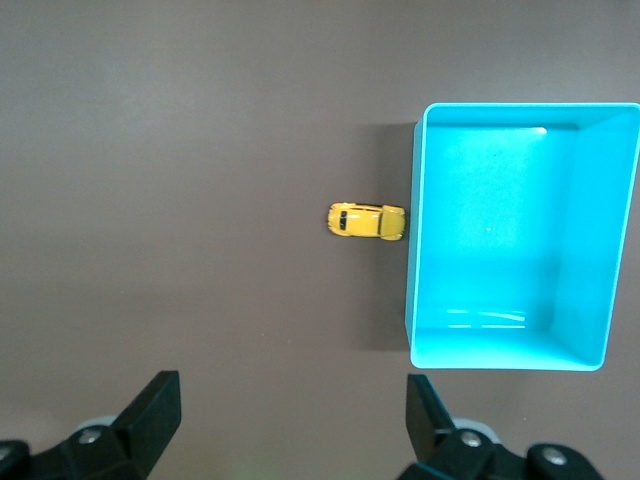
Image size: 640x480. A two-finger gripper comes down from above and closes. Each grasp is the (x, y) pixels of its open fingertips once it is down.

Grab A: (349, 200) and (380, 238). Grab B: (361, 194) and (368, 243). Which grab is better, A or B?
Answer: B

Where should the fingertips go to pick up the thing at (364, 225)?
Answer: [[364, 241], [370, 198]]

